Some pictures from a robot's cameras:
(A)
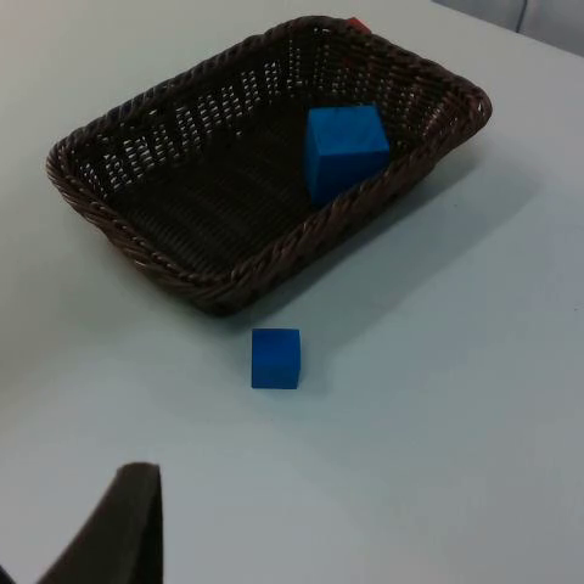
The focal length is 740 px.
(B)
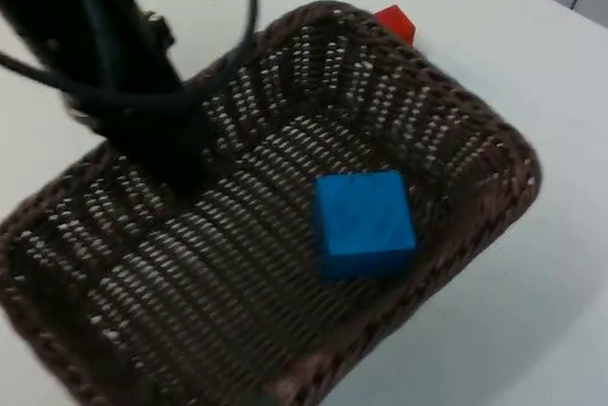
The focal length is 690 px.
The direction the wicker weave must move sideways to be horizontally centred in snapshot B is right.
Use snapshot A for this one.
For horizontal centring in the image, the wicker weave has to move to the right.
